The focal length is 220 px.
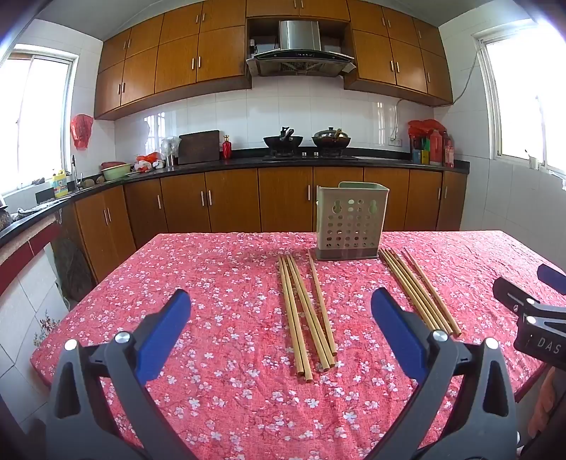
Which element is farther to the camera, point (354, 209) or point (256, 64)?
point (256, 64)

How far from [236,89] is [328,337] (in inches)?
84.10

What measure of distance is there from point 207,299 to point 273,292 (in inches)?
4.12

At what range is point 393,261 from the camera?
399mm

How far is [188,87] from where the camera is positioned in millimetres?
1438

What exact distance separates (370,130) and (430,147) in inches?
25.39

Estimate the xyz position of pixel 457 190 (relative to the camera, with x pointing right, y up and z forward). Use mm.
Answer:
(1642, 380, 1520)

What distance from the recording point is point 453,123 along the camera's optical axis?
4.975ft

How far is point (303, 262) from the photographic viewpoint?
41.9 cm

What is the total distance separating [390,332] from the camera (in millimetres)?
84

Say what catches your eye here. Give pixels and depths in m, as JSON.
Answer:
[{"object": "black counter", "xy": [318, 161], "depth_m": 1.451}, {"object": "stove", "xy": [284, 153], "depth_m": 1.678}, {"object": "pale green perforated utensil holder", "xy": [348, 222], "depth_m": 0.393}, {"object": "red floral cloth", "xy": [219, 289], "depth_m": 0.335}]

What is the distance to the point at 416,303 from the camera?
0.269 metres

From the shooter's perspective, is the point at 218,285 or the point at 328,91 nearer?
the point at 218,285

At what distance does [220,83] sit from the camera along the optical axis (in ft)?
4.877

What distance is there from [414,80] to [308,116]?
3.731 ft

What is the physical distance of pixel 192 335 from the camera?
238mm

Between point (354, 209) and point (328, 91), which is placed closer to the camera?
point (354, 209)

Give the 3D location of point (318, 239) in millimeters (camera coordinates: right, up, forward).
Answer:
(70, -16, 420)
